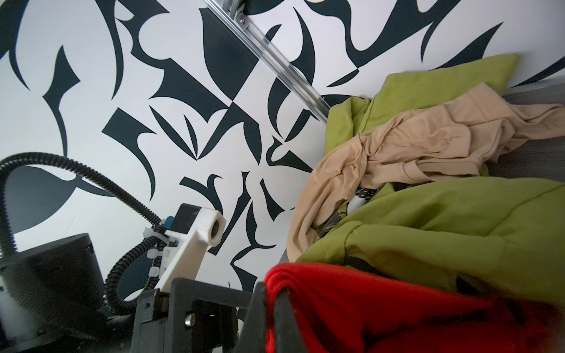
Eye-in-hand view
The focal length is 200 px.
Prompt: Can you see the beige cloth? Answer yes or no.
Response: Yes.

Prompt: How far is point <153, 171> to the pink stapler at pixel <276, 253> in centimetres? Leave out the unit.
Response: Not in this picture.

